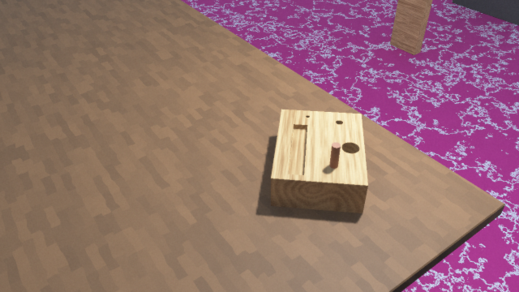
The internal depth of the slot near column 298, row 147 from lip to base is 0.011 metres.
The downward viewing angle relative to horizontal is 39 deg.
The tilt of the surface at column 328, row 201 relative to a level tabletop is 90 deg.
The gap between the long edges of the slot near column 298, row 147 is 0.027 metres.
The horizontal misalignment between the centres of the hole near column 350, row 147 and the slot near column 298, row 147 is 0.094 metres.
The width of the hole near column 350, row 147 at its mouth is 0.032 metres.
